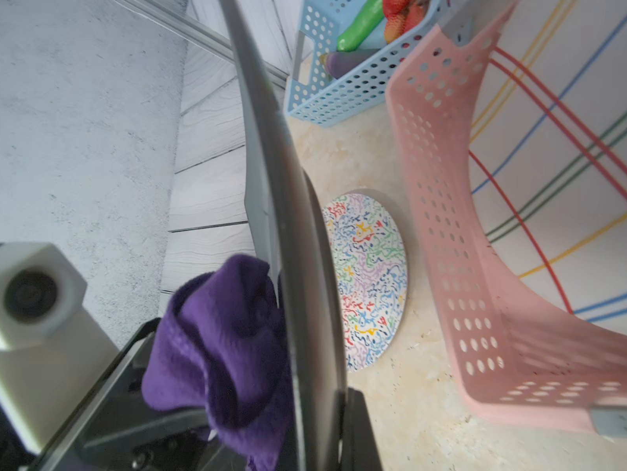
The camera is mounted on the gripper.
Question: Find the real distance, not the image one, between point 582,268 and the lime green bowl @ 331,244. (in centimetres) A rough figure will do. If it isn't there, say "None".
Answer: None

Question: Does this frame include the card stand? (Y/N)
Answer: N.

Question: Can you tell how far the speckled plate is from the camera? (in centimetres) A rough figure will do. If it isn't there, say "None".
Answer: 36 centimeters.

